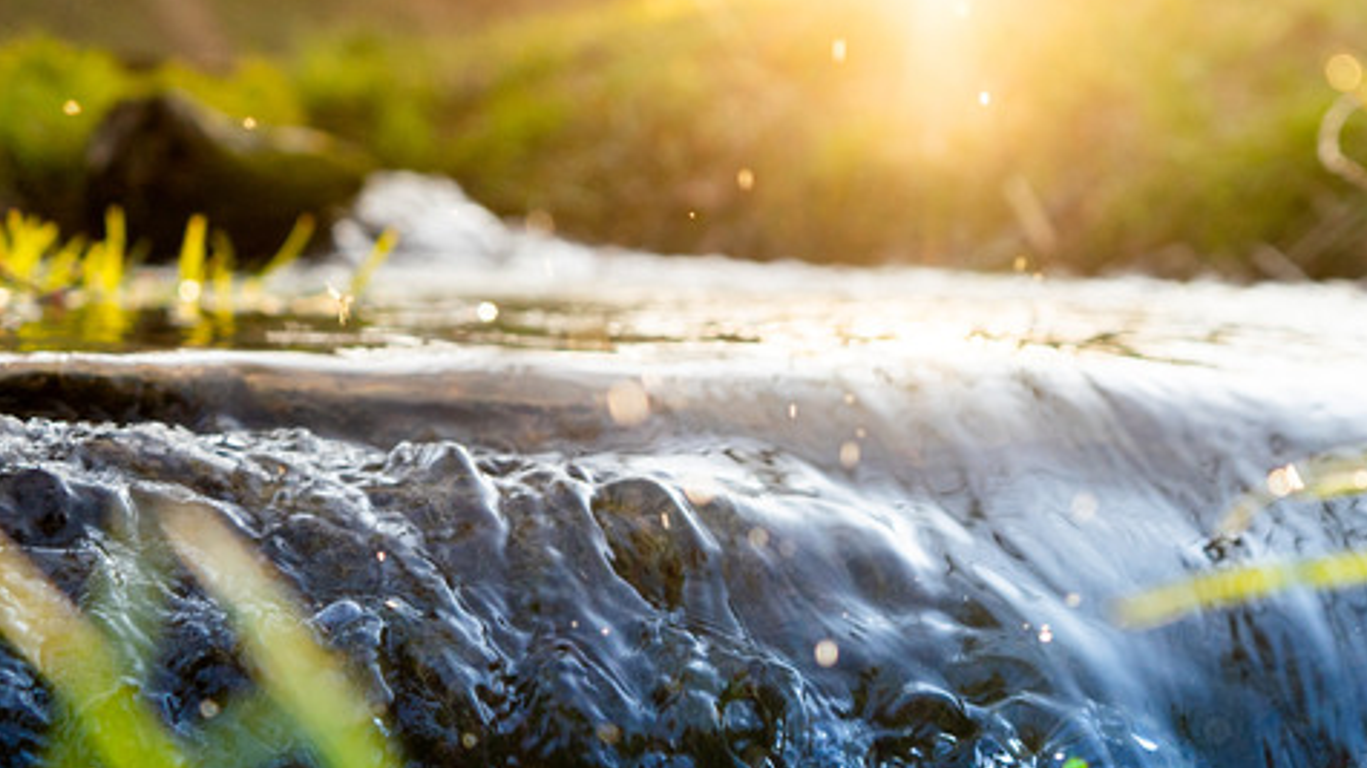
Input: Tell me whether the wet rock at pixel (x=214, y=174) is closer to the camera than the spot at pixel (x=248, y=694).
Output: no
Input: Quick check: how far is the wet rock at pixel (x=214, y=174) from the spot at pixel (x=1233, y=755)?
Output: approx. 1184 millimeters
Input: Depth estimate for the spot at pixel (x=1095, y=645), please.
Output: approx. 678 millimeters
Input: Can you measure the spot at pixel (x=499, y=409) to the spot at pixel (x=1095, y=645)?
Output: approx. 242 millimeters
Input: What depth would a depth sensor at the camera report for the spot at pixel (x=1233, y=755)?
Output: approx. 670 millimeters
Input: How much distance separates the camera from the spot at pixel (x=499, y=409)?
Output: approx. 734 millimeters
